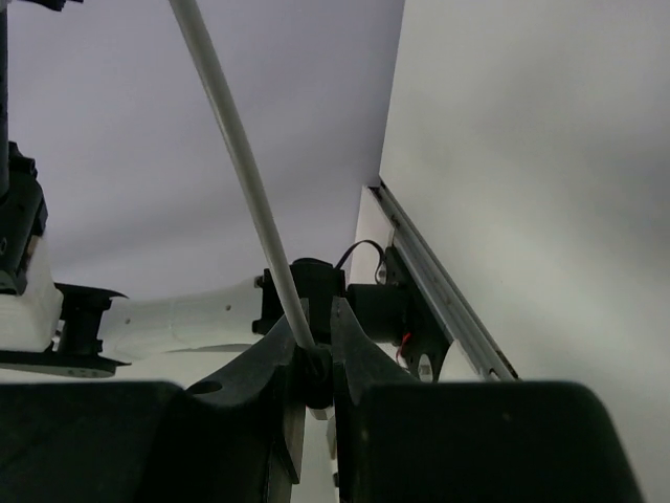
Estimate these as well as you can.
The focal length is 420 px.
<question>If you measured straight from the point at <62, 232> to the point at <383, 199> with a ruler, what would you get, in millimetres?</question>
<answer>Approximately 518 mm.</answer>
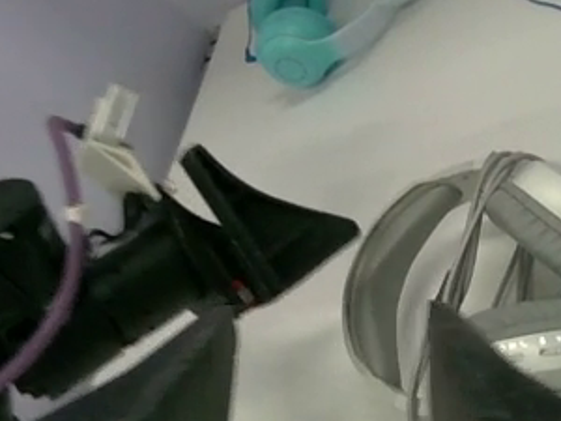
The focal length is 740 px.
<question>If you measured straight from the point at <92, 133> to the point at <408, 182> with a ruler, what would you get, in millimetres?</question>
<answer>Approximately 285 mm.</answer>
